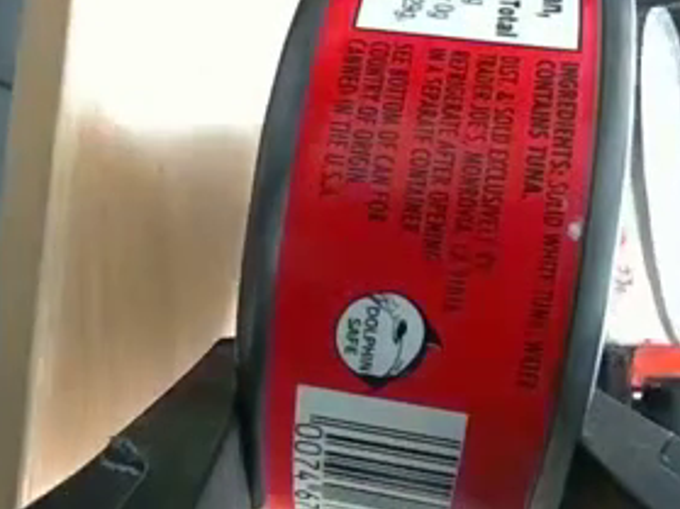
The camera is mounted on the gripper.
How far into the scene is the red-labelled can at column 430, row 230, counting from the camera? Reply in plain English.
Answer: The red-labelled can at column 430, row 230 sits 7.4cm from the camera.
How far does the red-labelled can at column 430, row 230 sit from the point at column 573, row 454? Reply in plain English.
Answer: The real-world distance between the point at column 573, row 454 and the red-labelled can at column 430, row 230 is approximately 2.5cm.
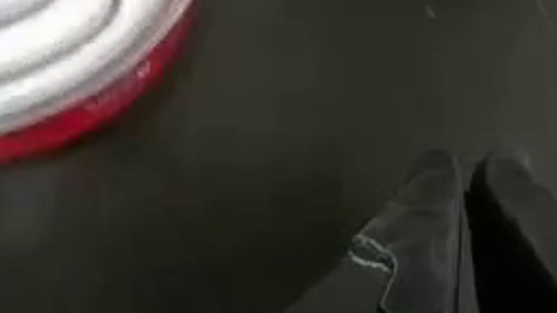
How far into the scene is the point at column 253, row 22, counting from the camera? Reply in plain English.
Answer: The point at column 253, row 22 sits 14.7cm from the camera.
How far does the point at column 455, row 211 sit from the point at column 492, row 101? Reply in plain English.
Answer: The real-world distance between the point at column 492, row 101 and the point at column 455, row 211 is approximately 8.0cm.
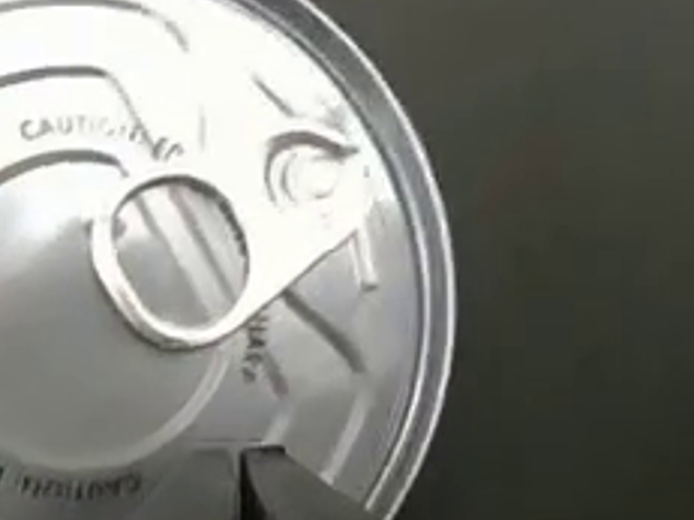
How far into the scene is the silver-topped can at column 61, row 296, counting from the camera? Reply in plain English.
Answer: The silver-topped can at column 61, row 296 sits 12.2cm from the camera.
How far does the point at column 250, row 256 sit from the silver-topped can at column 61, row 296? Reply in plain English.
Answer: The real-world distance between the silver-topped can at column 61, row 296 and the point at column 250, row 256 is approximately 2.5cm.
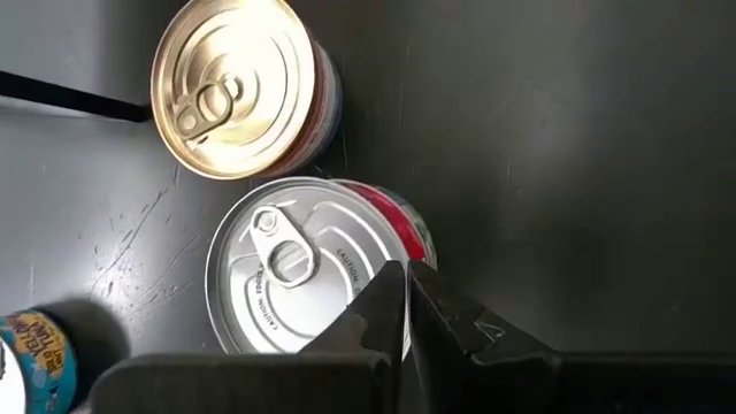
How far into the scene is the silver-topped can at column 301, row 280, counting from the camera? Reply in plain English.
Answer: The silver-topped can at column 301, row 280 sits 12.7cm from the camera.
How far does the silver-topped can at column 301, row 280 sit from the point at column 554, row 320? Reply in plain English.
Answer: The real-world distance between the point at column 554, row 320 and the silver-topped can at column 301, row 280 is approximately 12.2cm.
